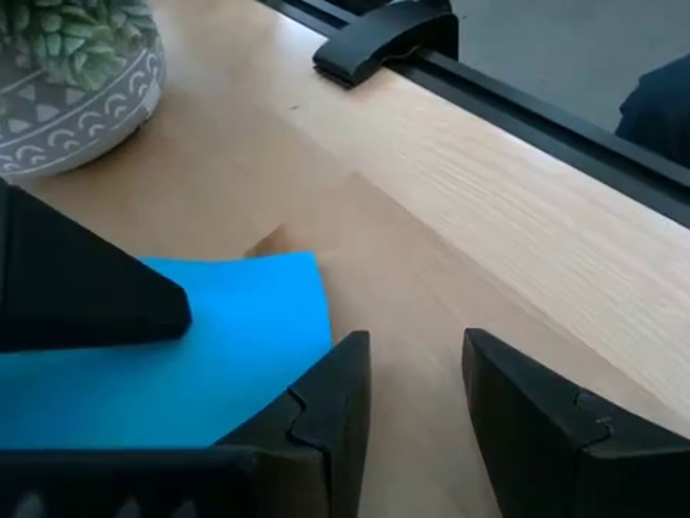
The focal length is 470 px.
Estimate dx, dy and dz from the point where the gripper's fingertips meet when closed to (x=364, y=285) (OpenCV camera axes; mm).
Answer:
(-11, -13, 14)

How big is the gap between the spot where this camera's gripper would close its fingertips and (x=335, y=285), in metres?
0.027

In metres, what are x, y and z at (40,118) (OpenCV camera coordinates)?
(-0.094, -0.043, 0.148)

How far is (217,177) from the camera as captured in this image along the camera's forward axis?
0.160m

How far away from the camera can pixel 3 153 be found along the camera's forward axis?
0.157 m

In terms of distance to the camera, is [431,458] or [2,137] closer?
[431,458]

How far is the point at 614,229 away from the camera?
114mm

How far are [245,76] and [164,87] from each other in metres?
0.037

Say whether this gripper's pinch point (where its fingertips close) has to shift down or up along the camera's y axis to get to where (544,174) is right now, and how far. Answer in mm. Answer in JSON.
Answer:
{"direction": "up", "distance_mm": 44}

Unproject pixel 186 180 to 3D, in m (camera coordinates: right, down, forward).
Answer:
(-0.055, -0.027, 0.163)

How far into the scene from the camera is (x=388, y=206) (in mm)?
136

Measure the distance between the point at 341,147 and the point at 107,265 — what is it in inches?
3.45

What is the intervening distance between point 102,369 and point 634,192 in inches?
5.40

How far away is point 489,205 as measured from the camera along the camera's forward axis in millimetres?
127

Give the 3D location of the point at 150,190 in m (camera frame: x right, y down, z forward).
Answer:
(-0.067, -0.024, 0.165)

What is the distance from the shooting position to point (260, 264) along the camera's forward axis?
0.127 meters

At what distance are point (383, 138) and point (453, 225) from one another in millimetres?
43

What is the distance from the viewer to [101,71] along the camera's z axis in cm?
14.5

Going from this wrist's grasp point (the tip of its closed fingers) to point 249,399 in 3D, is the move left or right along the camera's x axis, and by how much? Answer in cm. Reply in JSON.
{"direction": "left", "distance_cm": 3.7}

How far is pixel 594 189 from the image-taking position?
0.400ft

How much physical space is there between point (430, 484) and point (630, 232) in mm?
78

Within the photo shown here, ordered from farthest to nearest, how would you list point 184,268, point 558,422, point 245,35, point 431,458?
point 245,35
point 184,268
point 431,458
point 558,422

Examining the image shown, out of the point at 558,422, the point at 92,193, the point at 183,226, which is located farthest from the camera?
the point at 92,193

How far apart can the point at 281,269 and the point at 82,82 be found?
0.086 m

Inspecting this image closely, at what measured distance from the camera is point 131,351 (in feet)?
0.350

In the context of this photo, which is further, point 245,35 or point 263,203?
point 245,35

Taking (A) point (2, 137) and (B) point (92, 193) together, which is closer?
(A) point (2, 137)
